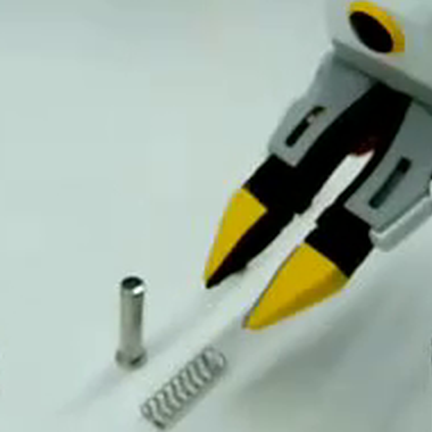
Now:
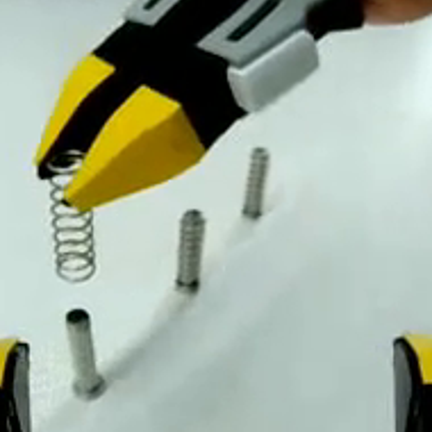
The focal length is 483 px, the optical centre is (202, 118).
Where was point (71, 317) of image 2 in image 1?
[126, 284]
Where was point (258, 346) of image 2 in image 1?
[299, 333]
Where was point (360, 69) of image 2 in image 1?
hidden
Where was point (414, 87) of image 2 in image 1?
out of view
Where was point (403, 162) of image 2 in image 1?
out of view
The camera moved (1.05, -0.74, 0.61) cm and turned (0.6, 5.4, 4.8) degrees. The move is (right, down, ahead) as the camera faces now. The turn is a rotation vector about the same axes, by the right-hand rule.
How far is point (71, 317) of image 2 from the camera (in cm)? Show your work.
In image 1: (126, 284)
Lens distortion: too large to triangulate
Depth by eye ≈ 19.8 cm
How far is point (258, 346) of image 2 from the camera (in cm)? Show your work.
In image 1: (299, 333)
Lens distortion: too large to triangulate
Depth by eye ≈ 25.8 cm
